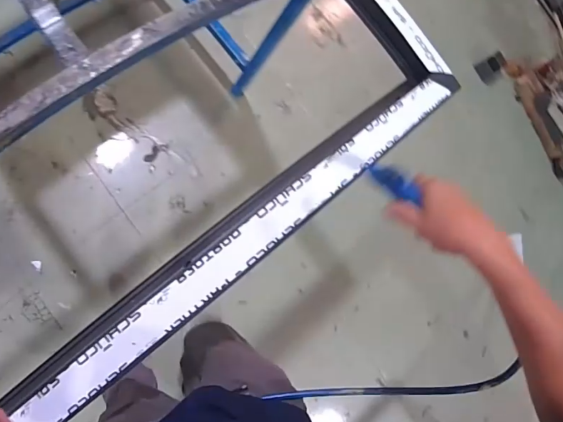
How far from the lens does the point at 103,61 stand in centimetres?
65.4

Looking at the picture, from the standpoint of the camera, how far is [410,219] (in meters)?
0.479

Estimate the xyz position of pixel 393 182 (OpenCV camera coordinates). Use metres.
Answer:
(0.133, -0.034, 0.509)

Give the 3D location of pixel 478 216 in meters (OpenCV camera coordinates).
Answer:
(0.209, 0.003, 0.433)

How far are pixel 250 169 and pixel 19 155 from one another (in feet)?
2.699

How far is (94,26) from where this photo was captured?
4.910ft

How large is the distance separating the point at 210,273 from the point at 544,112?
232.0 centimetres

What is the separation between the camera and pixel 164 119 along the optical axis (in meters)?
1.504

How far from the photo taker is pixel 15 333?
3.836 feet

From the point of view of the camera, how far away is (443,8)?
6.630 ft

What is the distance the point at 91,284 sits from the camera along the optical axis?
4.292ft

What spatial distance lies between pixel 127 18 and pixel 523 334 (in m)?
1.722

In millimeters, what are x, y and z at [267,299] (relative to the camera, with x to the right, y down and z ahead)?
(-46, 301, 1480)

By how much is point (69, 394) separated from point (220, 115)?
48.23 inches

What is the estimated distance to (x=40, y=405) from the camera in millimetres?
489

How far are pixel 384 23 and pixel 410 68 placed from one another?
10.9 cm

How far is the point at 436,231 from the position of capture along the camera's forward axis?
0.446 metres

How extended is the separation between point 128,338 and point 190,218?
94.7 cm
